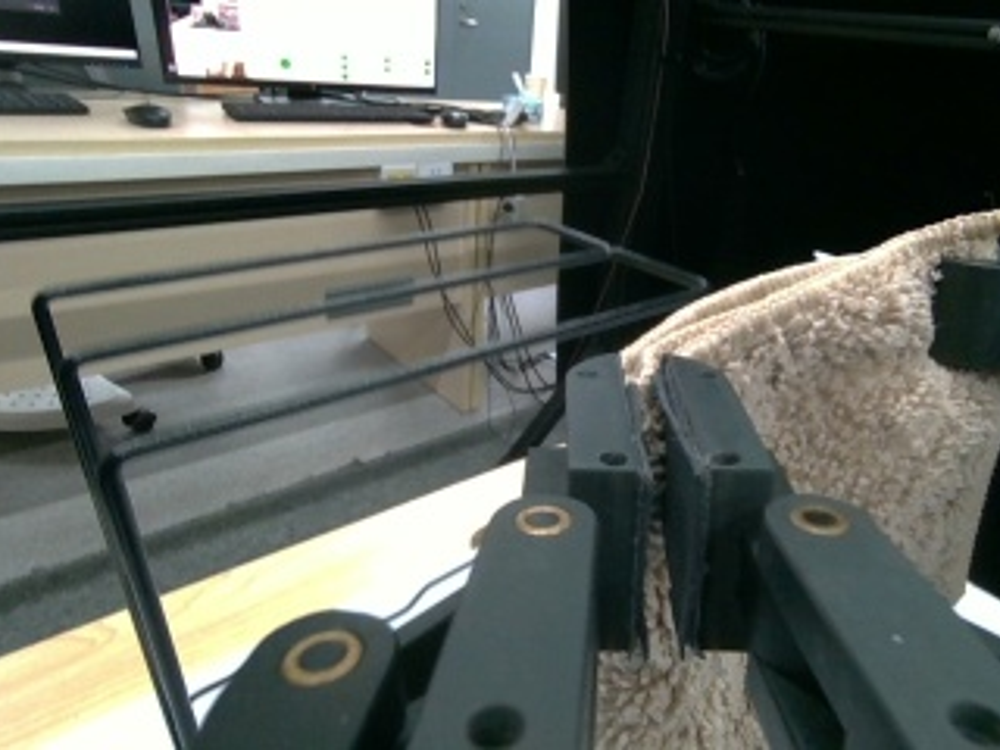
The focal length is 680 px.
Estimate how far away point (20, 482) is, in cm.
141.3
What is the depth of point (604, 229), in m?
1.482
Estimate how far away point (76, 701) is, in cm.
38.1
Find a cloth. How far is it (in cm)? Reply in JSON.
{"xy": [882, 426], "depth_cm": 15.5}
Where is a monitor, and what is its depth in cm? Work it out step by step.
Pixel: (282, 45)
Edges: (160, 46), (435, 46)
Span in the image = 435 - 160 = 275 px
True span ≈ 60.8 cm
Distance from the camera = focal length · true span / span in the image = 680 · 60.8 / 275 = 150.3 cm
